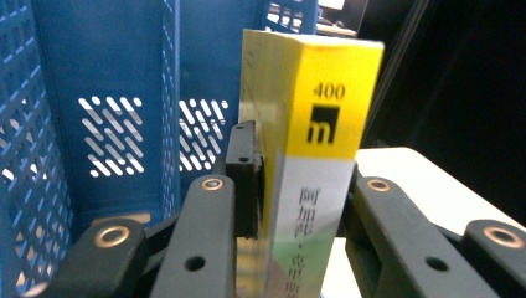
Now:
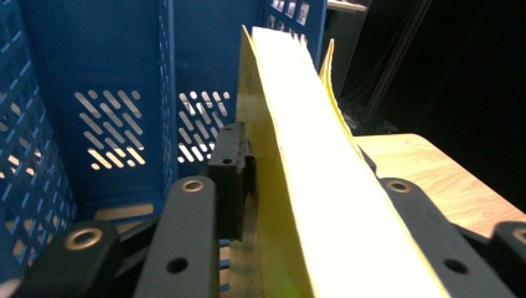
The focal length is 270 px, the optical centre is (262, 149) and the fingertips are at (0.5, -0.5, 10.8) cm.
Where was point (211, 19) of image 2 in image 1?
[212, 30]
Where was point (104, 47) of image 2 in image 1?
[110, 54]
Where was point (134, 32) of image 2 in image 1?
[139, 41]
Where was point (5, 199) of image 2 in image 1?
[10, 191]
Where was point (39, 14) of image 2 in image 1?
[50, 22]
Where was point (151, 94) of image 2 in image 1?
[152, 102]
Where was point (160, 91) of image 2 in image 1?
[161, 97]
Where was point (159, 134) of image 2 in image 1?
[159, 141]
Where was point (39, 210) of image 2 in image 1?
[39, 209]
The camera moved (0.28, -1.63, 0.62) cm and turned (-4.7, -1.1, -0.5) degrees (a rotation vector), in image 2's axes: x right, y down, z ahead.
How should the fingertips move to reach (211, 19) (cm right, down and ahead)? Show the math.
Match in image 1: (212, 30)
Lens distortion: small
Without the rotation = (212, 30) rotated by (4.7, 1.1, 0.5) degrees = (217, 3)
Shift in y = 3 - 19 = -16 px
Pixels from centre = 3 - 149 = -146 px
Depth = (focal length · move down - pixels from centre · move ahead) / shift = (270 · (-1.63) - (-146) · 0.62) / (-16) = (-440.1 - (-90.52)) / (-16) = -349.58 / (-16) = 21.8 cm
Right of the camera = (x - centre x) · depth / focal length = (211 - 262) · 21.8 / 270 = -4.1 cm
Down from the camera = (y - centre y) · depth / focal length = (19 - 149) · 21.8 / 270 = -10.5 cm
Offset = (right, down, depth) - fingertips = (-4.1, -10.5, 21.8) - (0.5, -0.5, 10.8) = (-4.6, -10.0, 11.0) cm
Between the fingers? no
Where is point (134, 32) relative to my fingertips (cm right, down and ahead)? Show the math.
Match in image 1: (139, 41)
Lens distortion: small
Without the rotation = (139, 41) rotated by (4.7, 1.1, 0.5) degrees = (142, 14)
Shift in y = 14 - 32 = -18 px
Pixels from centre = 14 - 149 = -135 px
Depth = (focal length · move down - pixels from centre · move ahead) / shift = (270 · (-1.63) - (-135) · 0.62) / (-18) = (-440.1 - (-83.7)) / (-18) = -356.4 / (-18) = 19.8 cm
Right of the camera = (x - centre x) · depth / focal length = (134 - 262) · 19.8 / 270 = -9.4 cm
Down from the camera = (y - centre y) · depth / focal length = (32 - 149) · 19.8 / 270 = -8.6 cm
Offset = (right, down, depth) - fingertips = (-9.4, -8.6, 19.8) - (0.5, -0.5, 10.8) = (-9.9, -8.1, 9.0) cm
Between the fingers? no
